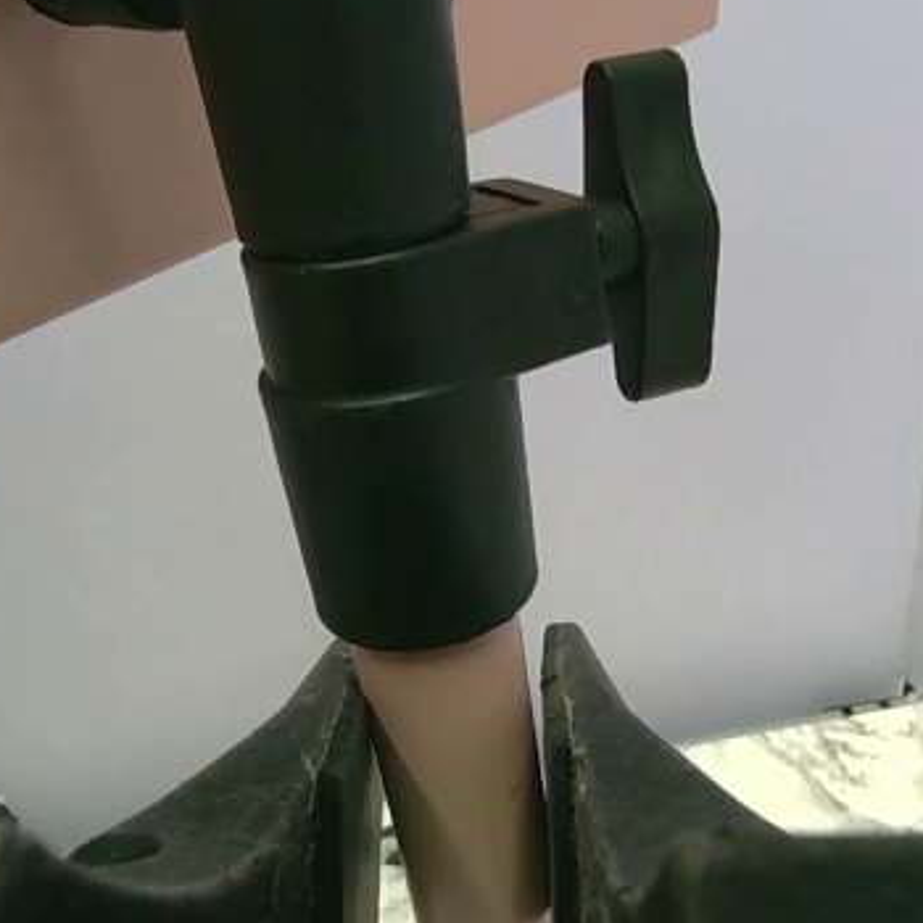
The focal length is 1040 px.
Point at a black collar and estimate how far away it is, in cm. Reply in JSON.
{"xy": [394, 454], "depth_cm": 9.6}
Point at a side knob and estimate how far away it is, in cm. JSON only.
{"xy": [657, 217], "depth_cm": 10.5}
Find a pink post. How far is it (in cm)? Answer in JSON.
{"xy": [460, 876], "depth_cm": 12.2}
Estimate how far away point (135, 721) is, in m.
0.659
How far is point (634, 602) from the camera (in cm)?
70.8
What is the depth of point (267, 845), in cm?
7.4
